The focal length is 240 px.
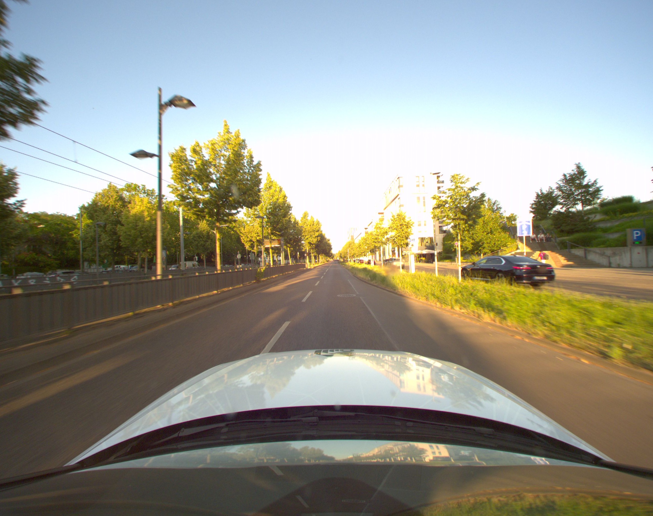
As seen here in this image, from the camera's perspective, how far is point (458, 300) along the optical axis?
7.43 metres

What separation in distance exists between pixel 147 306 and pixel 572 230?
37.5 m

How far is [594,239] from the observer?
22.4 metres

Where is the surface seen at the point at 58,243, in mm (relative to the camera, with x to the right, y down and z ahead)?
(-50685, -2348, 45487)

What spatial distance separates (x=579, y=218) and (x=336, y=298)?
31288mm

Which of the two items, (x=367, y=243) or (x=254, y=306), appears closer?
(x=254, y=306)

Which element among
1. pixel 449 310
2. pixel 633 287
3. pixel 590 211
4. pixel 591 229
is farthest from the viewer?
pixel 590 211

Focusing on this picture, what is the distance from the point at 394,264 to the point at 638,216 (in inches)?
916

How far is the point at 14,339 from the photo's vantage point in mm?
3769

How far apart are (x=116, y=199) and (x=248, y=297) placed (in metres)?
33.4

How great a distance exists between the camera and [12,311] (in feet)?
12.5

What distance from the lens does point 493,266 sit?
12.5 m

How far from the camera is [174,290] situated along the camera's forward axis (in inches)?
298

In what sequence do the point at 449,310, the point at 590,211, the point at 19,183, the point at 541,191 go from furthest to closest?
the point at 541,191
the point at 590,211
the point at 19,183
the point at 449,310

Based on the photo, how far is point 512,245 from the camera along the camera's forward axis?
28.4 meters

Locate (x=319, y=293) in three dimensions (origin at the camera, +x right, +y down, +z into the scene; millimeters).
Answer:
(-525, 1651, 11009)

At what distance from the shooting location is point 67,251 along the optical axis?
136 feet

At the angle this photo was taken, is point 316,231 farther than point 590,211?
Yes

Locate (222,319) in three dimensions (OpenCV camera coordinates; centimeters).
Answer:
(-286, 163, 645)

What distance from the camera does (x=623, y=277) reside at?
12.9 m

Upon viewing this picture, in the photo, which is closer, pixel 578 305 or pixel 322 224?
pixel 578 305

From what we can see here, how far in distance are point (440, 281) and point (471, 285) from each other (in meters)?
2.53

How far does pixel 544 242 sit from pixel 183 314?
3576cm
